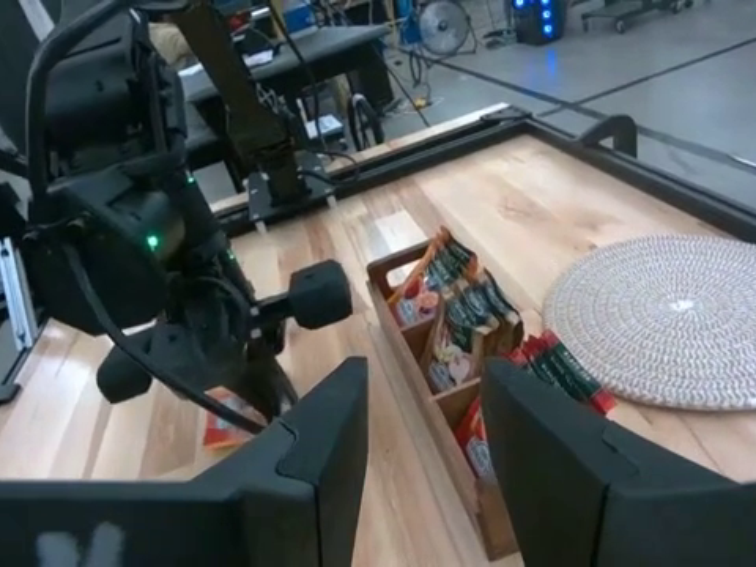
<question>To reach the wooden tray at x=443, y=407, how far do I go left or right, up or down, forward or back?
a. right by 31 millimetres, then down by 125 millimetres, then forward by 174 millimetres
b. left by 31 millimetres, then up by 125 millimetres, then forward by 174 millimetres
c. right by 31 millimetres, then up by 125 millimetres, then forward by 174 millimetres
d. left by 31 millimetres, then down by 125 millimetres, then forward by 174 millimetres</question>
<answer>a. right by 31 millimetres, then down by 125 millimetres, then forward by 174 millimetres</answer>
